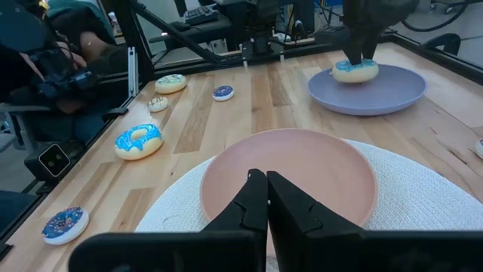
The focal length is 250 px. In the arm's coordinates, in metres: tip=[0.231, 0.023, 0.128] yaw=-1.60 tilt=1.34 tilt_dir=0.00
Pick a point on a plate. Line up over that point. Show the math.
Plate: pixel (377, 98)
Where the gripper would land: below the picture
Offset right in the picture ≈ 0.217 m
Offset up in the picture ≈ 0.319 m
Picture right, in the arm's axes = (cos(yaw), sin(yaw)) = (cos(-1.60), sin(-1.60)) = (-0.029, -1.000)
Picture up, in the arm's axes = (-sin(yaw), cos(yaw)) = (1.000, -0.029)
Move = offset right * picture right + offset up * picture up = 0.217 * (-0.029, -1.000) + 0.319 * (1.000, -0.029) = (0.313, -0.226) m
New position = tip + move = (0.231, 0.023) + (0.313, -0.226) = (0.544, -0.203) m
Length of the move = sqrt(0.313^2 + (-0.226)^2) = 0.386 m
Lined up before the move (within 0.02 m)? 0.386 >= 0.02, so no
